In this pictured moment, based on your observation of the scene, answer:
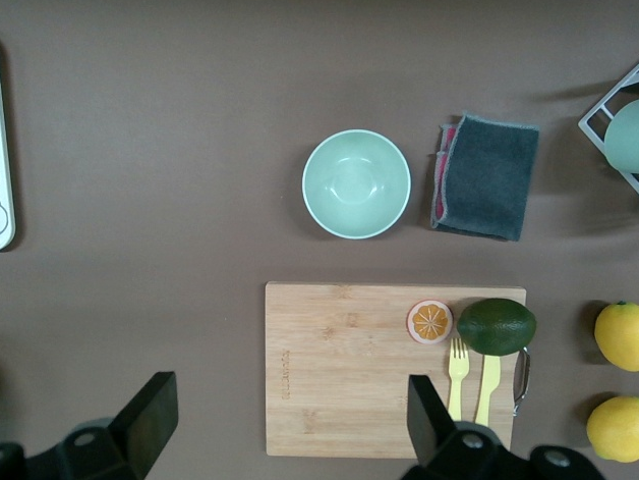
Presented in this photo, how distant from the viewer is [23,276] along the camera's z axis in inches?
20.02

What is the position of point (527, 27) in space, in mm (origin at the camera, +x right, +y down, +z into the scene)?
(246, -251, 459)

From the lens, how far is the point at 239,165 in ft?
1.59

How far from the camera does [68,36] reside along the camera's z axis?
46.6 cm

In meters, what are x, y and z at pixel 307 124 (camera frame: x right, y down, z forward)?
(-0.014, -0.139, 0.478)

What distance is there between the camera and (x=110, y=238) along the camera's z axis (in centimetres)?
50.0

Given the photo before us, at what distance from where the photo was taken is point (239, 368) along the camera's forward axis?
52.2 centimetres

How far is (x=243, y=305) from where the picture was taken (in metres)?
0.51

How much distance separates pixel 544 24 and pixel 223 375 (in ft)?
1.94

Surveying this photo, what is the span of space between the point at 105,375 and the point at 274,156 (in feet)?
1.21

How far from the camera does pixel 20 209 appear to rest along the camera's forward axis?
49.6 centimetres

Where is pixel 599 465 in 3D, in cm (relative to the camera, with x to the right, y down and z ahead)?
(38.8, 31.2, 53.7)

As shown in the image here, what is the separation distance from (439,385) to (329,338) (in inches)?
6.18

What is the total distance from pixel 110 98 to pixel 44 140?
0.325ft

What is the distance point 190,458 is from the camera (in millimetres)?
542

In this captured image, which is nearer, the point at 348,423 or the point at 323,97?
the point at 323,97

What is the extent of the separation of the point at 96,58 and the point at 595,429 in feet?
2.54

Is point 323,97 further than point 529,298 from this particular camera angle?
No

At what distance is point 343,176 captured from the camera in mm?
471

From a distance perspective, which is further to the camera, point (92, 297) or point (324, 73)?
point (92, 297)

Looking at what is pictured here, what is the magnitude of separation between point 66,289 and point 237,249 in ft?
0.76
